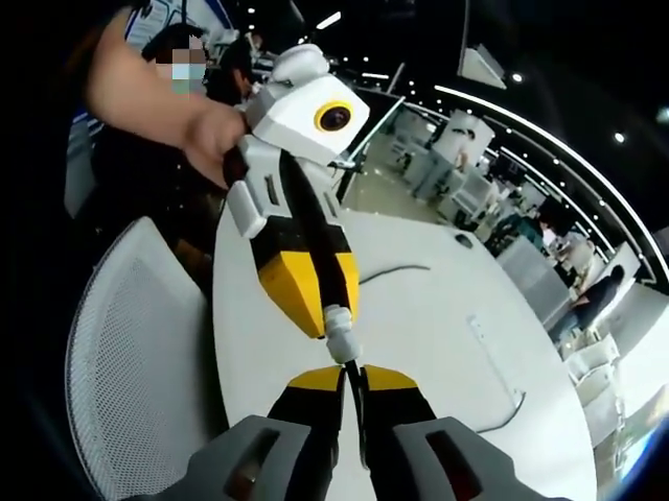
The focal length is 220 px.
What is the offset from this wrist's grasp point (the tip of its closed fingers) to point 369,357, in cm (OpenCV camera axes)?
(3.7, 10.5, 22.1)

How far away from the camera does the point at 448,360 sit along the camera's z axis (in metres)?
0.397

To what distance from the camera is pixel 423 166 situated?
341.3 cm

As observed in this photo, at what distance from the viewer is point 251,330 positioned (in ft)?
0.993

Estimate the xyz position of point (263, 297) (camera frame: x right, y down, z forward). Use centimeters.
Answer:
(-13.8, 6.6, 35.4)

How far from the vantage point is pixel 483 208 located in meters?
2.494

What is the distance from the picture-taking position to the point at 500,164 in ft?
8.554

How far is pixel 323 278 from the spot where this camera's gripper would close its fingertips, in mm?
53

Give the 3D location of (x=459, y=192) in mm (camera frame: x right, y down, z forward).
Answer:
(1561, -912, 2645)

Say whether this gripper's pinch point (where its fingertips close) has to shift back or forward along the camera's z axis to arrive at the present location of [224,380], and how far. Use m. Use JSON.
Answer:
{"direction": "forward", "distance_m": 0.105}

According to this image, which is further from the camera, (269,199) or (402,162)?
(402,162)

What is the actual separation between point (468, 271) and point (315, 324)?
0.777 m

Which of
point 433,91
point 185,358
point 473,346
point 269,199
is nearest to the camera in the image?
point 269,199

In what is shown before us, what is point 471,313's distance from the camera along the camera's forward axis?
1.799 feet

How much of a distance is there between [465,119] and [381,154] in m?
2.266

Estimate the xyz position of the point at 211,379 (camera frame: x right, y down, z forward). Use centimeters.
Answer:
(-18.7, 16.9, 23.4)

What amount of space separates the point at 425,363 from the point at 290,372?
0.841ft

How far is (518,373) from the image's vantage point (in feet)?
1.419

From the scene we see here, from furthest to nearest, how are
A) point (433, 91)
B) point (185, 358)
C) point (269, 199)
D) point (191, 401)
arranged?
point (433, 91), point (185, 358), point (191, 401), point (269, 199)

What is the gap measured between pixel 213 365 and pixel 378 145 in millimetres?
5207

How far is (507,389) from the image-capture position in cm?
37.5

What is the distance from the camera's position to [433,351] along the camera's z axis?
402 millimetres

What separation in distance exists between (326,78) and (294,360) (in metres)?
0.330

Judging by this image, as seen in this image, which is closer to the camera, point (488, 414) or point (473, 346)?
point (488, 414)

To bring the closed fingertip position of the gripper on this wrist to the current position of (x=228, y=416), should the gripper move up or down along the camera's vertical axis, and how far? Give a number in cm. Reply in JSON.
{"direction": "down", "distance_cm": 13.8}

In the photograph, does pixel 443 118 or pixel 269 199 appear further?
pixel 443 118

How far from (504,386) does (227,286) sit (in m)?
0.667
